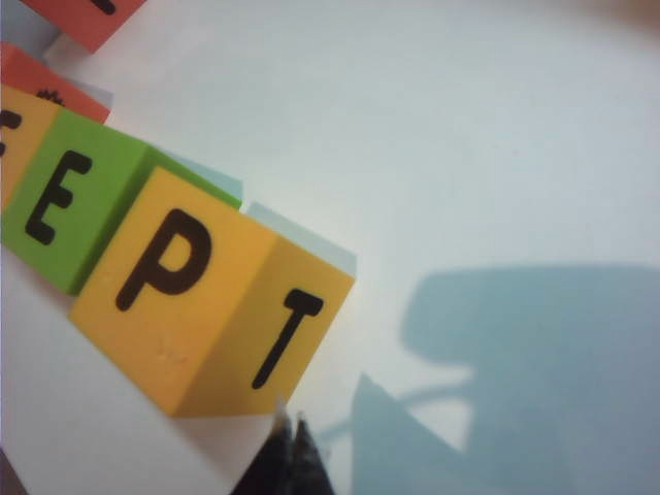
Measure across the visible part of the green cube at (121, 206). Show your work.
Real size: about 4.9 cm
Endpoints: (71, 294), (155, 148)
Size in pixels = sqrt((155 - 71)^2 + (294 - 148)^2) = 168 px
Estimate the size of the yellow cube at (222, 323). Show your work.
Real size: about 6.9 cm
Endpoints: (103, 254), (303, 370)
Size in pixels = sqrt((303 - 103)^2 + (370 - 254)^2) = 231 px
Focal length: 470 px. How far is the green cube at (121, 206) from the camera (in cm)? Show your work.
Distance from the camera = focal length * real size / size in pixels = 470 * 4.9 / 168 = 13.7 cm
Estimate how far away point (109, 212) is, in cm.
14.0
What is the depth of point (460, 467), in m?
0.13
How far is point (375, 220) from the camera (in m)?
0.16
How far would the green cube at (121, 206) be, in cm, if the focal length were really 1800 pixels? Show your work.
Distance from the camera = focal length * real size / size in pixels = 1800 * 4.9 / 168 = 52.5 cm
